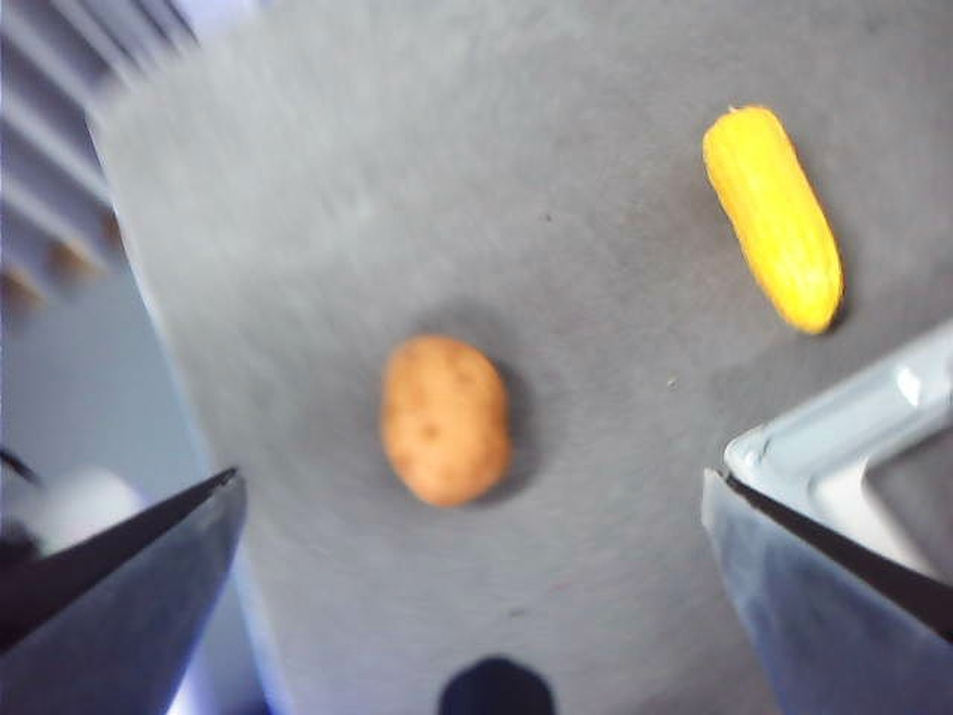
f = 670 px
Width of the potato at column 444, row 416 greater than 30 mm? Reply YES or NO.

YES

